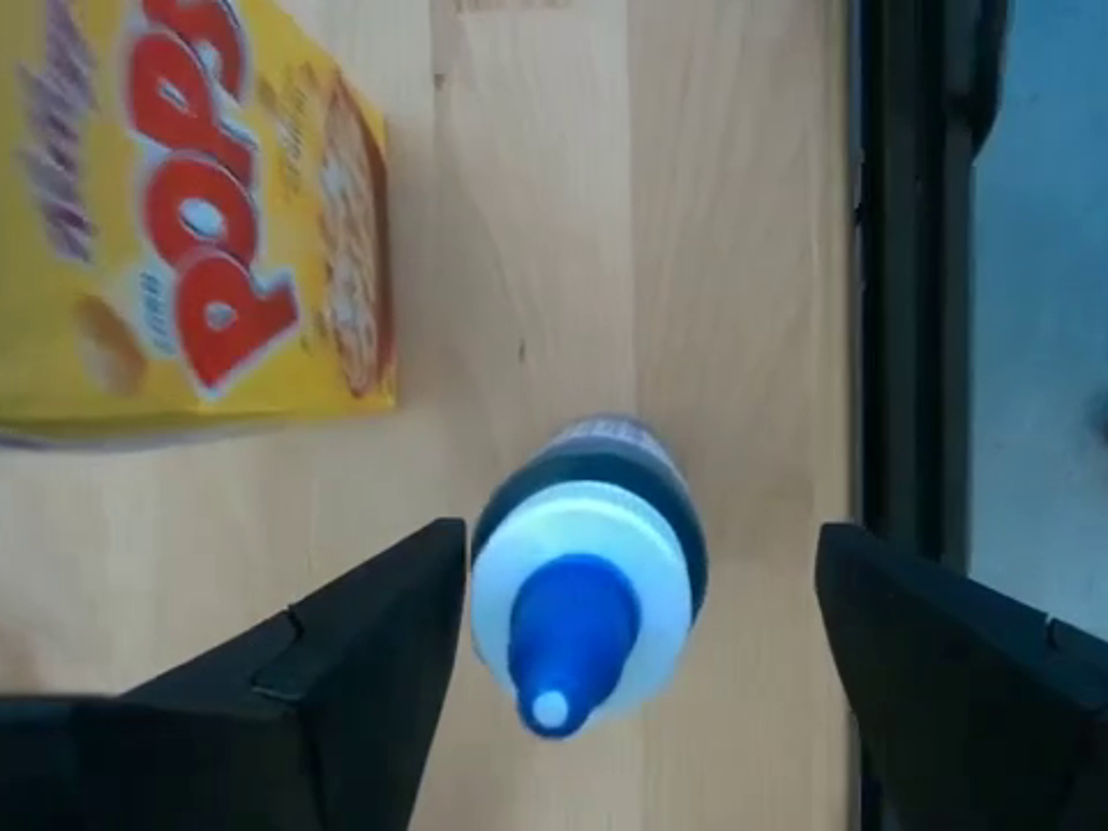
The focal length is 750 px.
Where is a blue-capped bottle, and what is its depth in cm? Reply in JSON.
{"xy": [592, 545], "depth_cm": 8.7}
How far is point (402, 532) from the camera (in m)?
0.19
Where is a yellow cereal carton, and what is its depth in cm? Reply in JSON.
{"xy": [109, 229], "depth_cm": 8.4}
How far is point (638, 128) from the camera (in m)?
0.18
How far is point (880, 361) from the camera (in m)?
0.18
